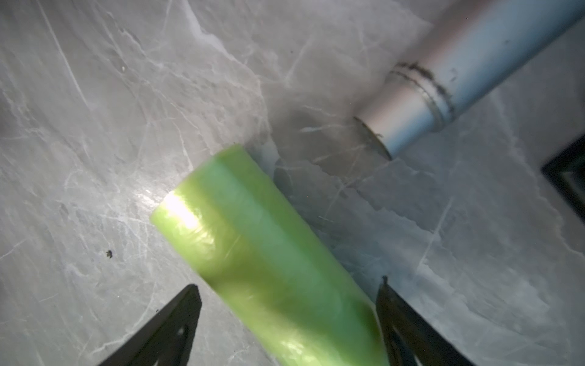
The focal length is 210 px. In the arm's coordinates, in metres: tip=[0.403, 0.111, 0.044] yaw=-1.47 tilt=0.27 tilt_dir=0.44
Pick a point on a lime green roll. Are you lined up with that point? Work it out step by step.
Lime green roll: at (226, 219)
Going straight down, the gripper lands at: (287, 295)
Error right in the image ≈ -0.021 m
Error up in the image ≈ 0.039 m
Image right, in the arm's axes = (cos(yaw), sin(yaw)) = (cos(-1.47), sin(-1.47)) = (0.101, -0.995)
Image up, in the arm's axes = (-sin(yaw), cos(yaw)) = (0.995, 0.101)
Move = error right × image right + error up × image up = -0.021 × (0.101, -0.995) + 0.039 × (0.995, 0.101) = (0.037, 0.025) m
New position = tip + move = (0.403, 0.111) + (0.037, 0.025) = (0.440, 0.136) m
Distance to move = √(0.037² + 0.025²) = 0.045 m
Lined up (within 0.02 m)? 0.045 ≥ 0.02, so no
